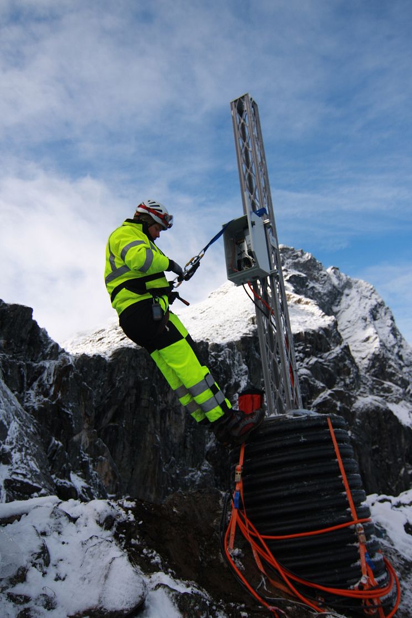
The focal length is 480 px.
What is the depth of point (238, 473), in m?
3.920
